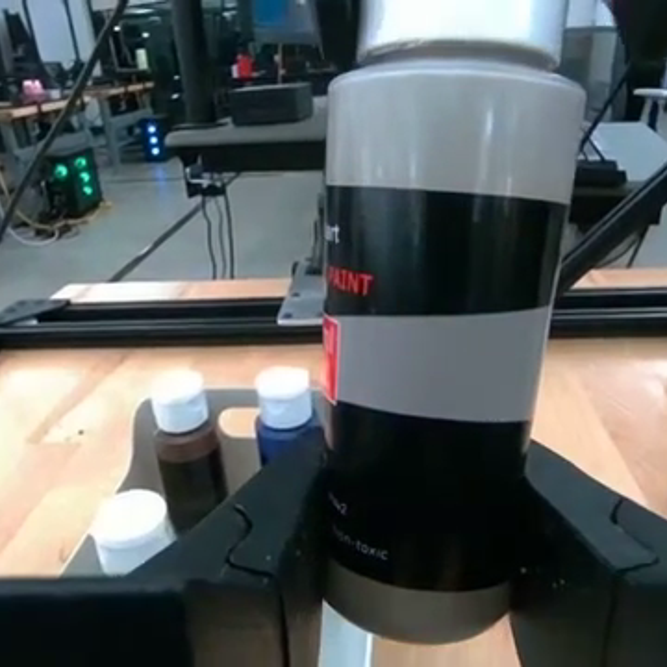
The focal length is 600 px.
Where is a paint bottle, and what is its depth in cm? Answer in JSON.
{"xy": [195, 491], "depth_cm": 31.5}
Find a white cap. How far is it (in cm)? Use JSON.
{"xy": [282, 382], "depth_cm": 29.9}
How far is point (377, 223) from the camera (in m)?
0.072
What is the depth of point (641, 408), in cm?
43.6
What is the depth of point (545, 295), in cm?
7.7
